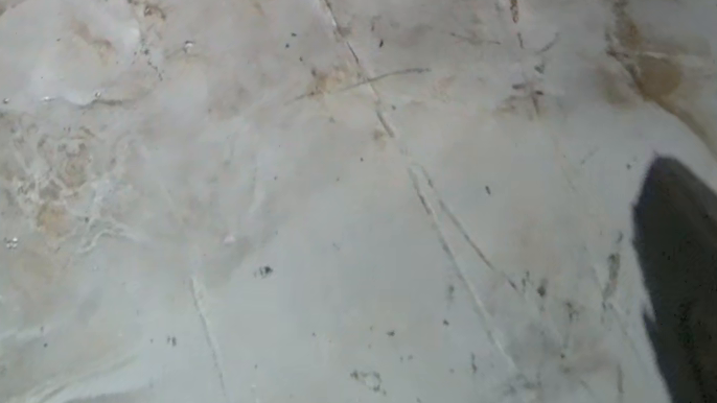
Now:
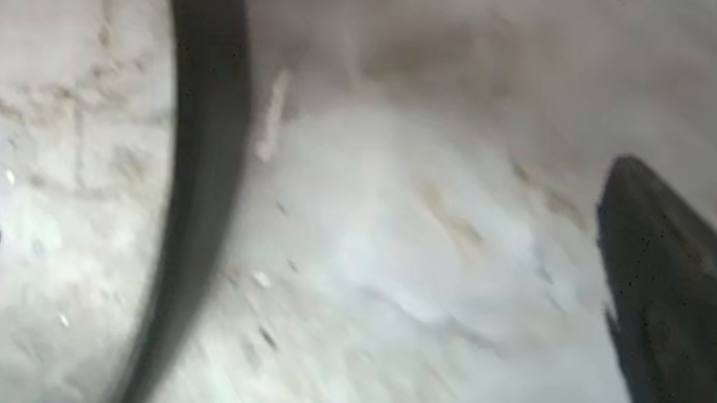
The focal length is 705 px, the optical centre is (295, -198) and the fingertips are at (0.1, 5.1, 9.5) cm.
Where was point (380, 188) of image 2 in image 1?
[55, 36]
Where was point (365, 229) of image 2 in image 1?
[46, 63]
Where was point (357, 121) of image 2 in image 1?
[39, 2]
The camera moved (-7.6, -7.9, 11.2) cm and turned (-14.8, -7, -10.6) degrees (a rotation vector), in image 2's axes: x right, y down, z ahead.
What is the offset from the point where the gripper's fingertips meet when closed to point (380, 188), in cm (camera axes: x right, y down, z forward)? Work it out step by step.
Match in image 1: (55, 36)
Lens distortion: small
Corrected for the turn = (55, 36) rotated by (14.8, 7, 10.6) degrees = (136, -194)
Disparity in y = -194 − 188 = -382 px
Pixels from centre = -194 − (-198) = 4 px
Depth = (focal length × move down − pixels from centre × move ahead) ÷ disparity = (705 × (-7.9) − 4 × 11.2) ÷ (-382) = (-5569.5 − 44.8) ÷ (-382) = -5614.3 ÷ (-382) = 14.7 cm
Right of the camera ≈ 1.8 cm
Down from the camera ≈ 7.5 cm
From the fingertips = (right, down, depth) − fingertips = (1.8, 7.5, 14.7) − (0.1, 5.1, 9.5) = (1.7, 2.4, 5.2) cm
Would the fingertips close on that exact spot? no
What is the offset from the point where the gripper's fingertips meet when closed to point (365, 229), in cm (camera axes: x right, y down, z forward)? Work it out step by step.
Match in image 1: (46, 63)
Lens distortion: small
Corrected for the turn = (46, 63) rotated by (14.8, 7, 10.6) degrees = (125, -172)
Disparity in y = -172 − 229 = -401 px
Pixels from centre = -172 − (-198) = 26 px
Depth = (focal length × move down − pixels from centre × move ahead) ÷ disparity = (705 × (-7.9) − 26 × 11.2) ÷ (-401) = (-5569.5 − 291.2) ÷ (-401) = -5860.7 ÷ (-401) = 14.6 cm
Right of the camera ≈ 1.5 cm
Down from the camera ≈ 8.3 cm
From the fingertips = (right, down, depth) − fingertips = (1.5, 8.3, 14.6) − (0.1, 5.1, 9.5) = (1.4, 3.2, 5.1) cm
Would the fingertips close on that exact spot? no
